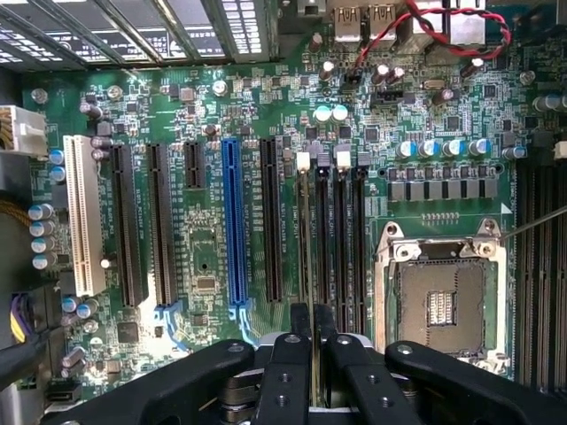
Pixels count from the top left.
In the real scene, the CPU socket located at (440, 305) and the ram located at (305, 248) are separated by 0.087 m, point to point.
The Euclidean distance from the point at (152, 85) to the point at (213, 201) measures 0.073 m.
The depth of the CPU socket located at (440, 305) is 0.202 m.
